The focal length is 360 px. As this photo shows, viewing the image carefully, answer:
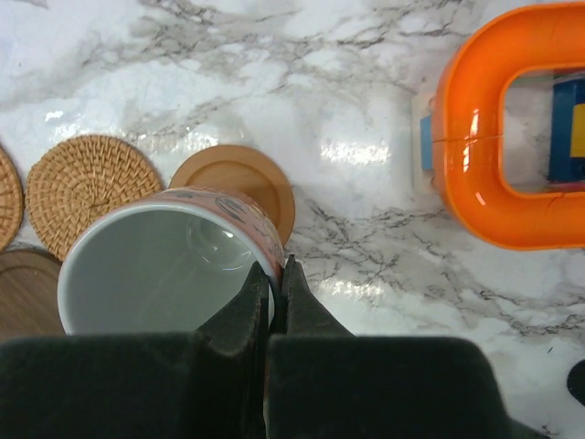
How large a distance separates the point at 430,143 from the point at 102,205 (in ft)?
0.73

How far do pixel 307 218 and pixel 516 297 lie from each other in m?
0.17

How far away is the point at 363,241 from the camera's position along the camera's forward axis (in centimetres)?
25.9

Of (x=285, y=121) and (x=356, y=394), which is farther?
(x=285, y=121)

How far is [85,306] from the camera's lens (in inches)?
5.29

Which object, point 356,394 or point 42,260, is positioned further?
point 42,260

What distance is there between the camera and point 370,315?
269 mm

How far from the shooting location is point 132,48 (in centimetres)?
23.8

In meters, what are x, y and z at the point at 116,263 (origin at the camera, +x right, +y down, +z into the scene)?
(-0.074, 0.018, 0.148)

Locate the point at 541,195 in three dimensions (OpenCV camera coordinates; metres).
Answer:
(0.133, -0.014, 0.192)

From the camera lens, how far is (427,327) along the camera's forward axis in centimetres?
27.1

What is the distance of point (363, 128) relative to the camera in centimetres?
24.5

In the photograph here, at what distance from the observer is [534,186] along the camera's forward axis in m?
0.25

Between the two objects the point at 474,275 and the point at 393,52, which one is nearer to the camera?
the point at 393,52

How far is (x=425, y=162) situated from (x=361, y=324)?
0.420ft

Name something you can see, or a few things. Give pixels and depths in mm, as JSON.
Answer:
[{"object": "pink cup", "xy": [164, 265], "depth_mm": 183}]

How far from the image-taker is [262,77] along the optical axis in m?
0.24

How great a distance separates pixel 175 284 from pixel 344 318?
0.14m
